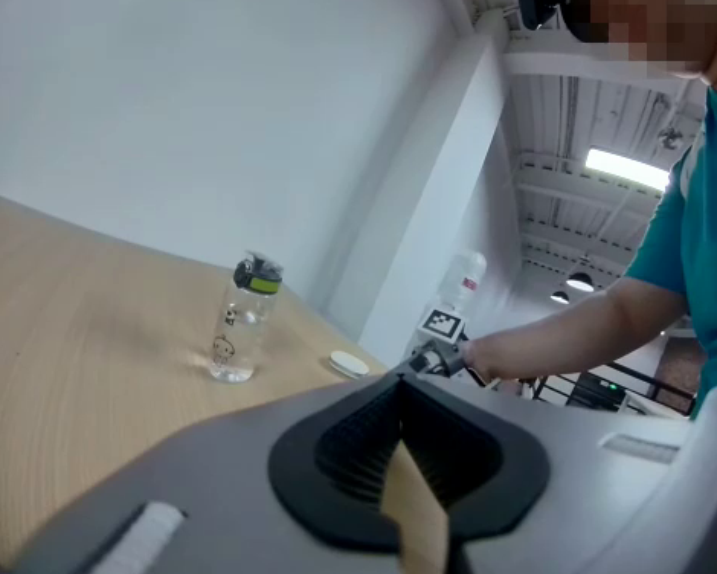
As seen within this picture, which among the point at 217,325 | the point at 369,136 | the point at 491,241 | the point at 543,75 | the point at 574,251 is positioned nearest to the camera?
the point at 217,325

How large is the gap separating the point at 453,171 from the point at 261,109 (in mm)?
835

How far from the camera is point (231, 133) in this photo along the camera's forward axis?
21.16 inches

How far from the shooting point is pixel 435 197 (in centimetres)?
92.2

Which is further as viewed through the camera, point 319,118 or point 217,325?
point 319,118

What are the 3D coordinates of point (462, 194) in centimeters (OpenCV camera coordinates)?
(54.3, -48.5, 106.8)

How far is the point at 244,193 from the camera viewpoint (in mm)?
645

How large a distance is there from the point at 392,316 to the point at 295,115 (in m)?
0.887

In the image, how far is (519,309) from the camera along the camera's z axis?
3.873 m

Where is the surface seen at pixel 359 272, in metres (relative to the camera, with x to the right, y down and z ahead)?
(0.003, -0.062, 0.988)

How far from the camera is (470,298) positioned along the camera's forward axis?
4.667ft

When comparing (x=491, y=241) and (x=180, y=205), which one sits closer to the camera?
(x=180, y=205)

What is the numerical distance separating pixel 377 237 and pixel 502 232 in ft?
8.052

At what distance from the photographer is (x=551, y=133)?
1.412 m

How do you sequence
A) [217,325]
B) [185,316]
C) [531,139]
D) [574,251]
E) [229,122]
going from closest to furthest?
[217,325]
[185,316]
[229,122]
[531,139]
[574,251]

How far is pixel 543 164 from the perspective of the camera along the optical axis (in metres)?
1.868

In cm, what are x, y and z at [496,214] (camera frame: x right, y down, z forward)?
(153.6, -80.6, 221.2)

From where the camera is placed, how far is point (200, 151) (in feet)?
1.677

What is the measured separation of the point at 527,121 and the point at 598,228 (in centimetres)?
229.2

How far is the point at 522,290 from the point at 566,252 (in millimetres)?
1134

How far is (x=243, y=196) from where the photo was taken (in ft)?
2.116

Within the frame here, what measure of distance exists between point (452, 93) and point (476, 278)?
107.9 cm

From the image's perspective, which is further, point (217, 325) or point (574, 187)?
point (574, 187)
